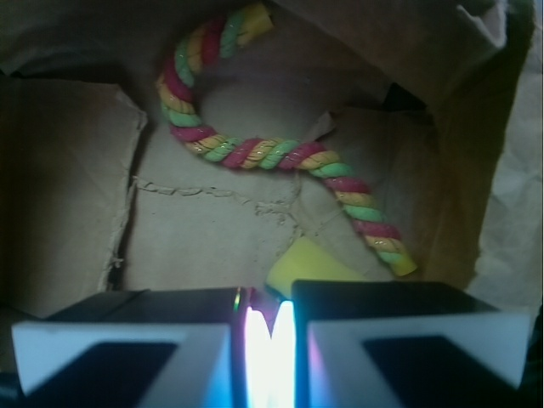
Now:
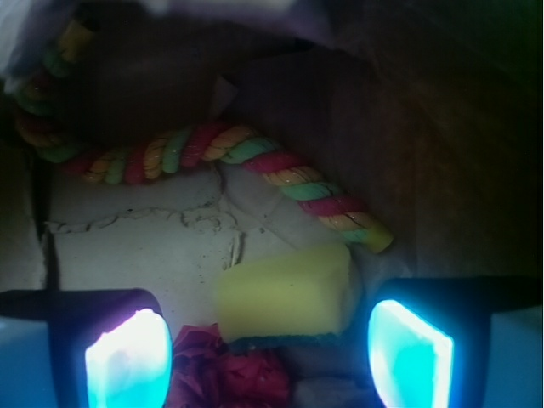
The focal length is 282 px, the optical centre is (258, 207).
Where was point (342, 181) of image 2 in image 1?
[390, 214]
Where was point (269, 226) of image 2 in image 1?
[322, 232]
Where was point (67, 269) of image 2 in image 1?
[142, 222]
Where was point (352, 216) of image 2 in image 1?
[393, 241]
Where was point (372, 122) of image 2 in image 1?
[424, 176]
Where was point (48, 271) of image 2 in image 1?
[128, 220]
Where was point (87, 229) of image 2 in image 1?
[171, 193]
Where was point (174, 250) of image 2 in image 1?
[243, 230]
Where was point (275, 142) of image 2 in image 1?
[350, 169]
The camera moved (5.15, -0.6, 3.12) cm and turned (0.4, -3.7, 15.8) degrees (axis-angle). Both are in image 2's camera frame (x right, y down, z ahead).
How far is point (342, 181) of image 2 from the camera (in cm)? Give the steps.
Same point in image 1: (390, 214)
Lens distortion: small
Without the rotation = (390, 214) rotated by (-0.4, 3.7, -15.8) degrees = (410, 176)
Disparity in x = 410 − 342 = 68 px
Pixels from centre = 410 − 258 = 152 px
Depth = (focal length × move right − pixels from centre × move ahead) ÷ disparity = (282 × 5.15 − 152 × 3.12) ÷ 68 = (1452.3 − 474.24) ÷ 68 = 978.06 ÷ 68 = 14.4 cm
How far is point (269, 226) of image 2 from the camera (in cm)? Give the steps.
Same point in image 1: (322, 232)
Lens distortion: small
Without the rotation = (322, 232) rotated by (-0.4, 3.7, -15.8) degrees = (346, 213)
Disparity in x = 346 − 269 = 77 px
Pixels from centre = 346 − 258 = 88 px
Depth = (focal length × move right − pixels from centre × move ahead) ÷ disparity = (282 × 5.15 − 88 × 3.12) ÷ 77 = (1452.3 − 274.56) ÷ 77 = 1177.74 ÷ 77 = 15.3 cm
